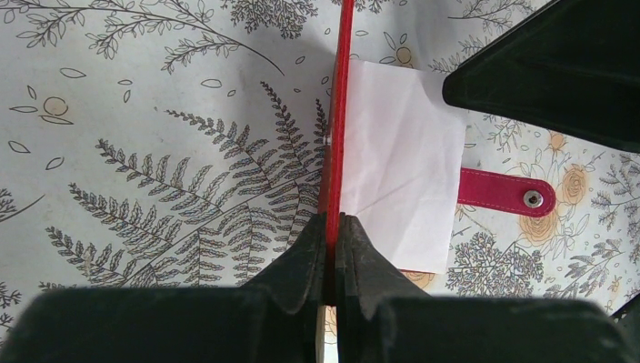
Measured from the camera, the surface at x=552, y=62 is 14.6 centimetres away.
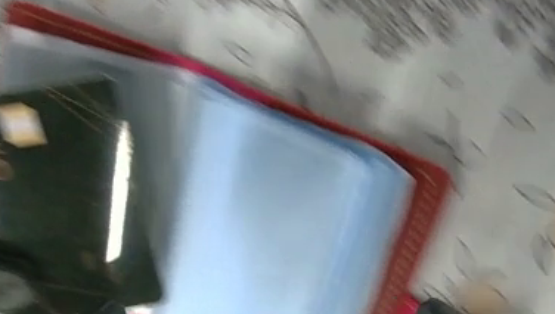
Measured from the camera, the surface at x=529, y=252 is 16.4 centimetres away.
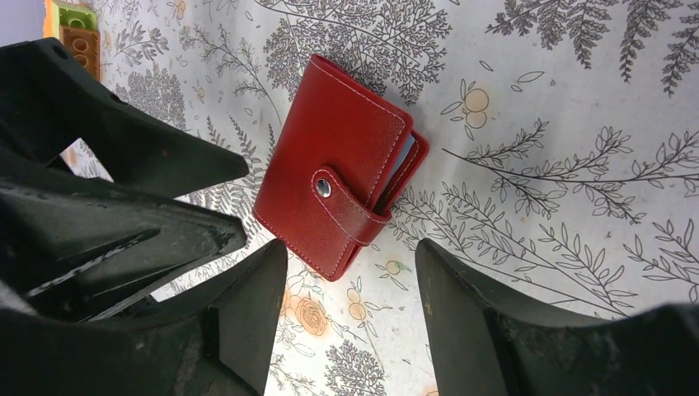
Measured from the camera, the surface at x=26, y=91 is 17.0 centimetres away.
